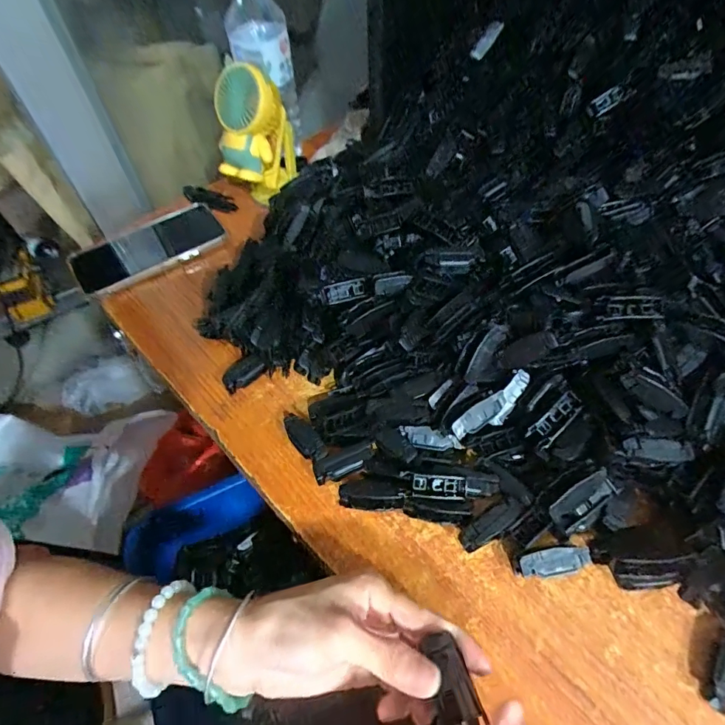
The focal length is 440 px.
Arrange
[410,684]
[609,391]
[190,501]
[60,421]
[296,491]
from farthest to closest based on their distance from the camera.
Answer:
[60,421], [190,501], [296,491], [609,391], [410,684]

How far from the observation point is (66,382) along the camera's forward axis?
1.109m

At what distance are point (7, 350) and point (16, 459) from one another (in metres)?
0.506

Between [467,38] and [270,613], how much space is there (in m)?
0.571

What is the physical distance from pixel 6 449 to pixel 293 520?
983 mm

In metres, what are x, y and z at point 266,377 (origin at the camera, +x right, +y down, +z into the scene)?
(-0.088, 0.014, 0.407)

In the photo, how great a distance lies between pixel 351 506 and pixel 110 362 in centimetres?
97.3

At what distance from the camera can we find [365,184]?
441 millimetres

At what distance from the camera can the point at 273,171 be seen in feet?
1.667

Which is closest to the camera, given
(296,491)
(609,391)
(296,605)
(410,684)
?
(410,684)

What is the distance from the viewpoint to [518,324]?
1.161 feet

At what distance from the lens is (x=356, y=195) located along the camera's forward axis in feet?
1.452

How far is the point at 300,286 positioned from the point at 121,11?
0.729 meters

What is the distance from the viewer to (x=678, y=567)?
28.2cm

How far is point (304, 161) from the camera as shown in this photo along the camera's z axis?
1.955 ft

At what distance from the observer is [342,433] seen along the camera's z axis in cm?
35.3

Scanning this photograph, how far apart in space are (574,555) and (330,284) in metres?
0.276

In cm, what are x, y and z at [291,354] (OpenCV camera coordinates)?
(-6.4, -0.8, 40.1)

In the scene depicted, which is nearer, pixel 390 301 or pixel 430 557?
pixel 430 557

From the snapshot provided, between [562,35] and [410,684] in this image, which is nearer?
[410,684]

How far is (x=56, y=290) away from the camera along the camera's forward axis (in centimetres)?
115.9

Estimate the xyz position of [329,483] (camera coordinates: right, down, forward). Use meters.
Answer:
(-0.026, 0.095, 0.347)

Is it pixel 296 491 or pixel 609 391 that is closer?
pixel 609 391
